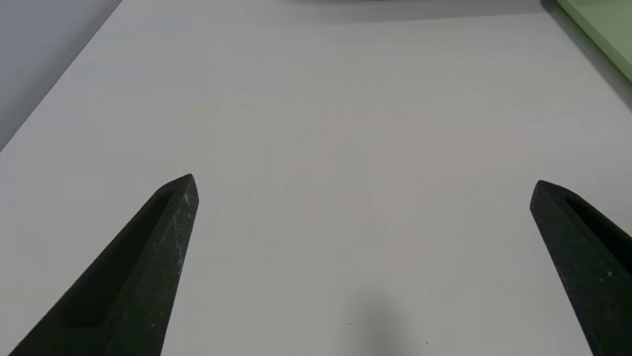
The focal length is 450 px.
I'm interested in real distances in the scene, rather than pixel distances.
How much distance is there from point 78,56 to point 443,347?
0.39 meters

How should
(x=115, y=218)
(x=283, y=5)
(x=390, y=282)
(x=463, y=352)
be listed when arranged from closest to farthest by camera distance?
1. (x=463, y=352)
2. (x=390, y=282)
3. (x=115, y=218)
4. (x=283, y=5)

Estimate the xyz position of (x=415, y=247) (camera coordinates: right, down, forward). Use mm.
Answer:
(49, 34, 220)

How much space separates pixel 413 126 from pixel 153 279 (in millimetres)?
229

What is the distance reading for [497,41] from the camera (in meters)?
0.37

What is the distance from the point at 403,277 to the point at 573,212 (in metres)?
0.11

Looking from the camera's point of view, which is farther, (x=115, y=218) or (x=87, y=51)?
(x=87, y=51)

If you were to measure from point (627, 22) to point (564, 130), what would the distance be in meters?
0.17

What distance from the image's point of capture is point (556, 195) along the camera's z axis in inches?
4.37

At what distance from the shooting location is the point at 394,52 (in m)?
0.37

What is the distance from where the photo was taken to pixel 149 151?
0.30 metres

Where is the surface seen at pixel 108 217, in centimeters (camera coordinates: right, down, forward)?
(-11.6, 2.2, 25.5)

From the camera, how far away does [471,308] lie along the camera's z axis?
19.2cm

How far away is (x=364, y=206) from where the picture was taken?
24.4cm

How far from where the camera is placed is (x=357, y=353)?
18.2 centimetres

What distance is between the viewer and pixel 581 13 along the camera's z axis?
0.36 metres

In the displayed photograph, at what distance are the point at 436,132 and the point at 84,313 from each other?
244 mm

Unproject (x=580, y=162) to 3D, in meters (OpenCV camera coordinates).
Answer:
(0.152, -0.009, 0.254)

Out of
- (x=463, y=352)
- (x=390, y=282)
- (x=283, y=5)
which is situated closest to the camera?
(x=463, y=352)

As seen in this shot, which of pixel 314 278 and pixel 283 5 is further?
pixel 283 5

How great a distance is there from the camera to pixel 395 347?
7.18 inches

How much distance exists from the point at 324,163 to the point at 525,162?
0.382 feet

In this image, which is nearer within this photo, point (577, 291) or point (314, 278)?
point (577, 291)
